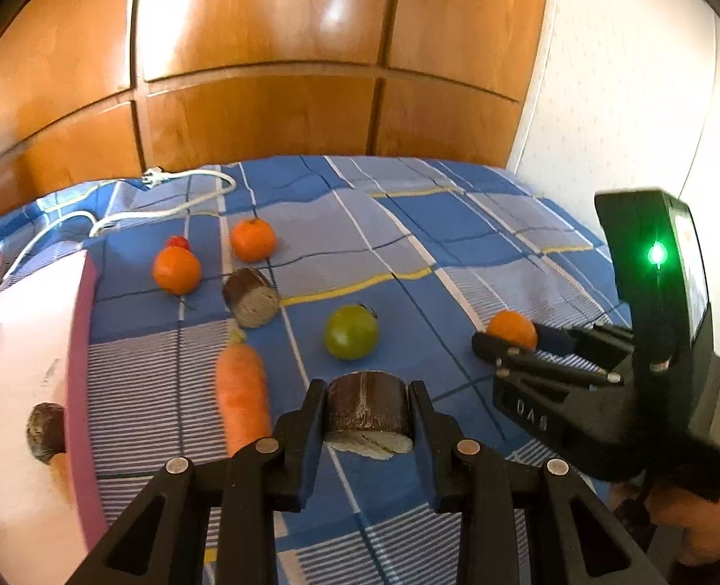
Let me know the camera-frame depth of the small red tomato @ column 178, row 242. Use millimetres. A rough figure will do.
217 millimeters

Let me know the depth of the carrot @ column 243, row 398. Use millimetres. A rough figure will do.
130 millimeters

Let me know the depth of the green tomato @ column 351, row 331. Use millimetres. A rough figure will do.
169 millimeters

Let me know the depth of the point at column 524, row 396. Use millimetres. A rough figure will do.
108 millimeters

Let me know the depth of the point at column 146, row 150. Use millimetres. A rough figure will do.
329 millimeters

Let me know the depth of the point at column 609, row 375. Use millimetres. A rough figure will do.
96 millimeters

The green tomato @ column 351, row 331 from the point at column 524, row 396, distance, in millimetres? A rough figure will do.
98 millimeters

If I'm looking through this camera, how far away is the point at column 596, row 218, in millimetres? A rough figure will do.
458 millimeters

